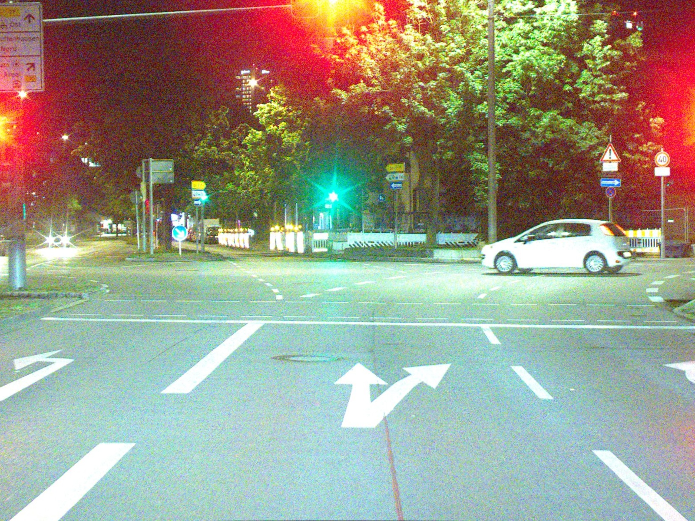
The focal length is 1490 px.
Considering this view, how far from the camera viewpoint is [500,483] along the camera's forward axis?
8.96 m

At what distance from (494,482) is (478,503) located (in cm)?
68

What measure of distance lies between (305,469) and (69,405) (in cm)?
365

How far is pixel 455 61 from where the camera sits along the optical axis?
5730 centimetres

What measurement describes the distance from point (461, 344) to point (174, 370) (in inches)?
192

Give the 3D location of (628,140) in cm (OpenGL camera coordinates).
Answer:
(1161, 492, -6166)

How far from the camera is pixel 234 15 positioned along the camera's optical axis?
28.9 metres

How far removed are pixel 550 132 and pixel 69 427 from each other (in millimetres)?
50704

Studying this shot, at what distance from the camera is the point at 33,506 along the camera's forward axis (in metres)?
8.16

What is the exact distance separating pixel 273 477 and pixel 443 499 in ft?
3.71

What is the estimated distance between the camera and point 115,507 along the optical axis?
26.7 feet

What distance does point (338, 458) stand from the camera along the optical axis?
9.97 metres

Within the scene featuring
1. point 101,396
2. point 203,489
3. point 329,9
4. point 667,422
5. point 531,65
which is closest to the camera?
point 203,489

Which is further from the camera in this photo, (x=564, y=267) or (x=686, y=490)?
(x=564, y=267)

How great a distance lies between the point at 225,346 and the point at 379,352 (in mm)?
2048

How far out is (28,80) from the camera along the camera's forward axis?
29529 mm

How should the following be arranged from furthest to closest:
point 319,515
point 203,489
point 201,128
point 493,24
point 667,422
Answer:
point 201,128 → point 493,24 → point 667,422 → point 203,489 → point 319,515

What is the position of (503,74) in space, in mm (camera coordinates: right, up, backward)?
(5792, 6847, -55325)

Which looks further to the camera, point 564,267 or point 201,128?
point 201,128

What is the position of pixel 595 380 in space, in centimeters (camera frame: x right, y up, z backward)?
(249, -120, -1499)

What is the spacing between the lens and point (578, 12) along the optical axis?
2328 inches

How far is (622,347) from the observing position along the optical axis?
747 inches

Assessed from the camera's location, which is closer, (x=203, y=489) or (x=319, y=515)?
(x=319, y=515)
